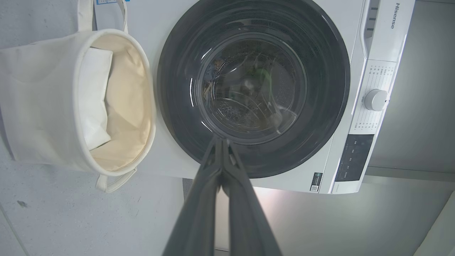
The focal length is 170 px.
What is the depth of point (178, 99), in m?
0.46
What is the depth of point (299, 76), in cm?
43.2
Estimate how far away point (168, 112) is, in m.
0.46
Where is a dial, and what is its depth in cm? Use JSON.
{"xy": [376, 99], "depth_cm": 36.0}
